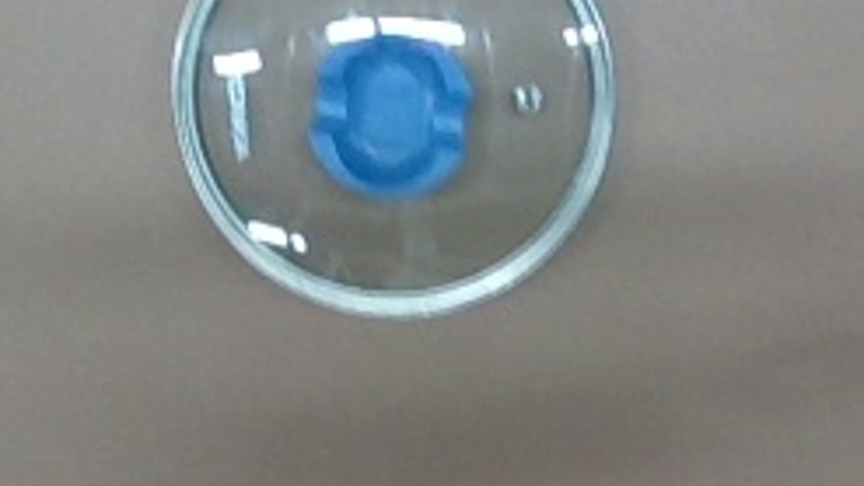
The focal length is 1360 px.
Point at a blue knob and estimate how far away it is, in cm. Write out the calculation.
Location: (390, 134)
Edges: (382, 198), (400, 38)
Span in the image = sqrt((400 - 382)^2 + (198 - 38)^2) = 161 px
Physical span: about 5.8 cm
Depth = focal length * physical span / span in the image = 1360 * 5.8 / 161 = 49.0 cm
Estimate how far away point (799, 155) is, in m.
0.543
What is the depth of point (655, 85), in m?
0.535
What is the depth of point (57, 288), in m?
0.545
